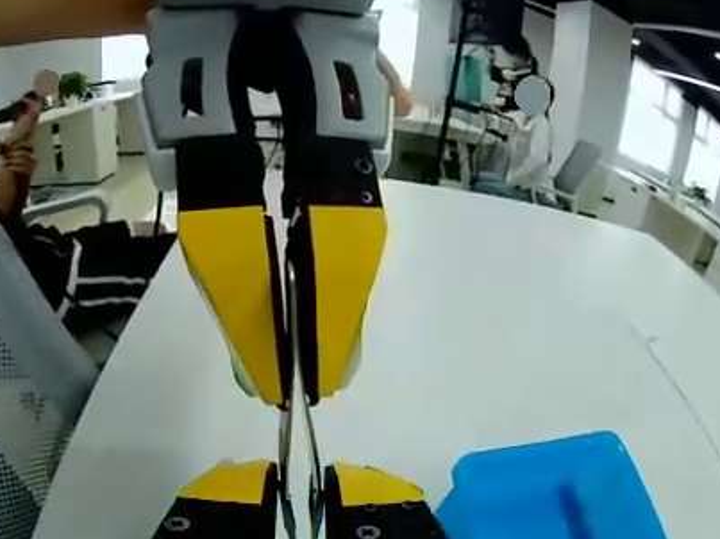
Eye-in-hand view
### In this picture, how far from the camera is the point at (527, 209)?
76.4 cm

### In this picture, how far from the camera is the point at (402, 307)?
35.8 cm

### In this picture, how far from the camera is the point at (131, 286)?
67.3 cm

